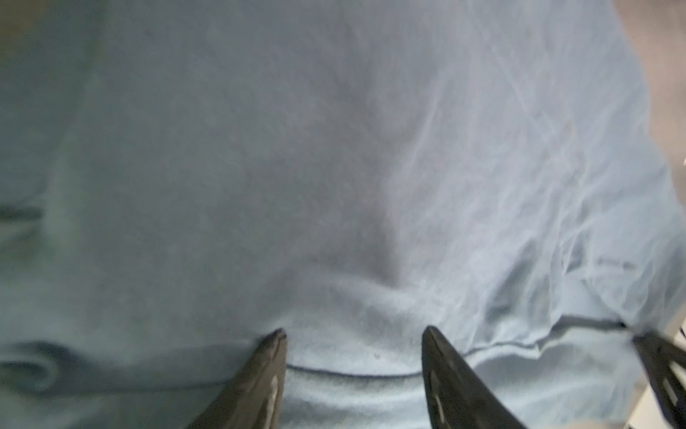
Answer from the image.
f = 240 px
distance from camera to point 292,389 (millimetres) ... 105
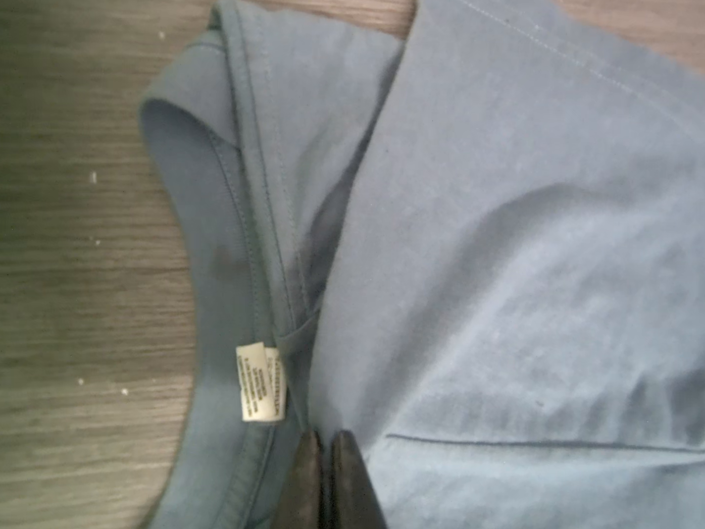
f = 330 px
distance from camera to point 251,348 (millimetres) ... 116
